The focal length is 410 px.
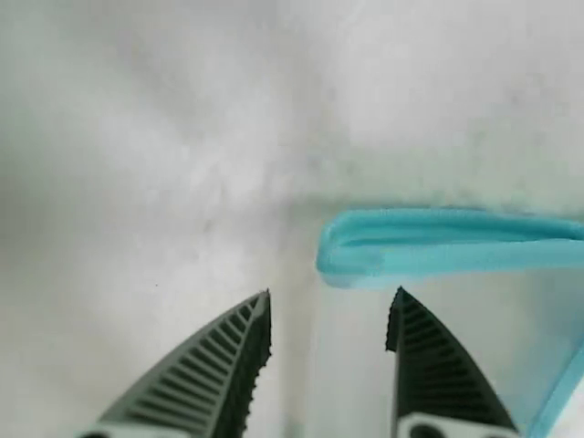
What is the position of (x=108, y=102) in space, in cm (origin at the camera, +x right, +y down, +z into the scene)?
(-6.4, -3.9, 14.3)

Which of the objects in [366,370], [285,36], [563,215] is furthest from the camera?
[366,370]

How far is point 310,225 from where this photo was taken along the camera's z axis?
0.17 meters

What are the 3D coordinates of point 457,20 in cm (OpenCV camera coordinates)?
(5.1, -6.0, 12.7)

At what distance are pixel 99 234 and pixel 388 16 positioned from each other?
13.8 cm

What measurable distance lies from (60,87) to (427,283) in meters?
0.16

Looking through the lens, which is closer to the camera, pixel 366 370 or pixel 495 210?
pixel 495 210

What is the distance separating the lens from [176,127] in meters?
0.15

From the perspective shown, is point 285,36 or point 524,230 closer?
point 285,36

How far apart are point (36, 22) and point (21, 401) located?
21.3 cm

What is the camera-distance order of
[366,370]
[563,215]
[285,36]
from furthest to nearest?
[366,370], [563,215], [285,36]

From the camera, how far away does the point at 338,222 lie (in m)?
0.17

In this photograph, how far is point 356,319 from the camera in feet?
0.65

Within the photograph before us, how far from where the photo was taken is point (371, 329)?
0.660 ft

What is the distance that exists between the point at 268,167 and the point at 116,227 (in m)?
0.07

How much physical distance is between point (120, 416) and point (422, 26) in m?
0.13

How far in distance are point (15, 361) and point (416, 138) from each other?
9.11 inches

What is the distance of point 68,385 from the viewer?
0.23 m

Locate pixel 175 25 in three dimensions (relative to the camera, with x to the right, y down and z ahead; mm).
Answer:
(-36, -60, 130)

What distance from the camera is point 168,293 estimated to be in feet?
0.62

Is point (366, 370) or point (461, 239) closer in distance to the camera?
point (461, 239)

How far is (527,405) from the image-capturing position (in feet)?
0.76

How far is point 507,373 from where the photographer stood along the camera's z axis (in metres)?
0.22
